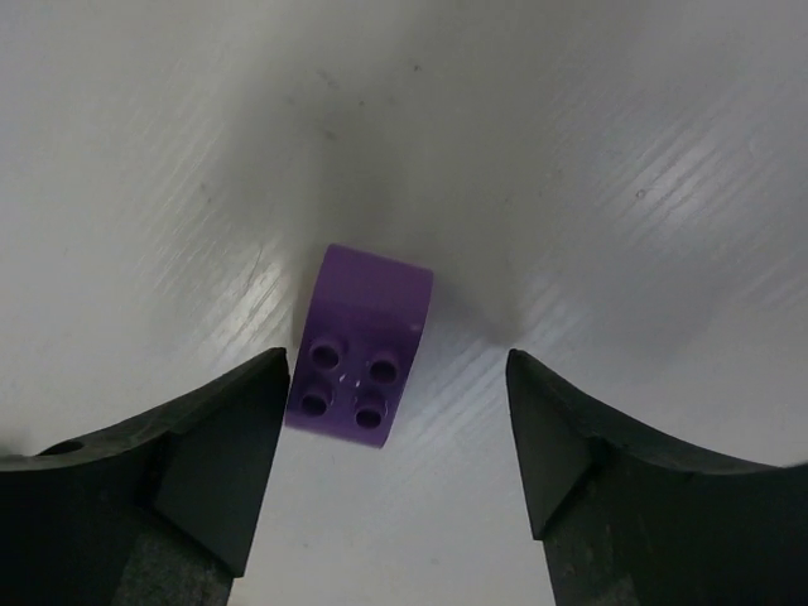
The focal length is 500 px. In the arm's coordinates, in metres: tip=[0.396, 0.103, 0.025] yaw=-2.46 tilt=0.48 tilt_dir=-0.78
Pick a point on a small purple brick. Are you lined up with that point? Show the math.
Small purple brick: pixel (369, 306)
Spot straight below the gripper: (395, 363)
Error right in the picture ≈ -0.005 m
Error up in the picture ≈ 0.022 m
Picture right, in the arm's axes = (cos(yaw), sin(yaw)) = (cos(-2.46), sin(-2.46)) = (-0.777, -0.630)
Picture up, in the arm's axes = (-sin(yaw), cos(yaw)) = (0.630, -0.777)
Move = error right · picture right + error up · picture up = -0.005 · (-0.777, -0.630) + 0.022 · (0.630, -0.777) = (0.018, -0.014) m
Target = tip + move = (0.396, 0.103) + (0.018, -0.014) = (0.414, 0.089) m
Distance to move = √(0.018² + (-0.014)²) = 0.023 m
Lined up (within 0.02 m)? 0.023 ≥ 0.02, so no
